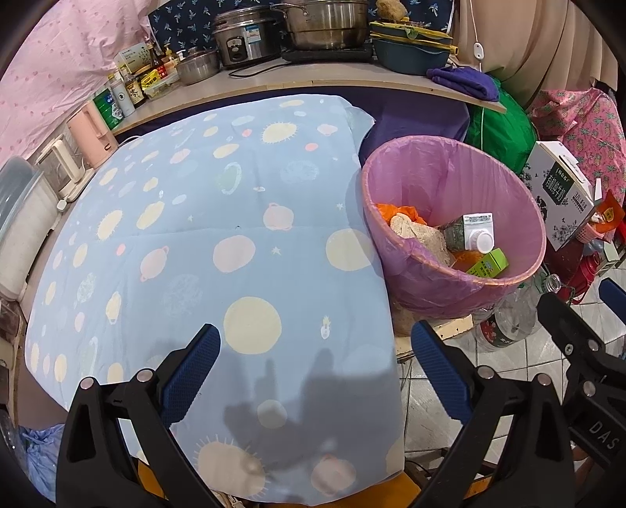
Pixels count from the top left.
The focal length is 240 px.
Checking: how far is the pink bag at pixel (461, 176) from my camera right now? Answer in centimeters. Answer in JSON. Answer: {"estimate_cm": 31.3}
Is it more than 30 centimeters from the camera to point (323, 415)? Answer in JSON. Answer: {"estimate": false}
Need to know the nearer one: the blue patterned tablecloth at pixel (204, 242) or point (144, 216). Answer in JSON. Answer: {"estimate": "blue patterned tablecloth at pixel (204, 242)"}
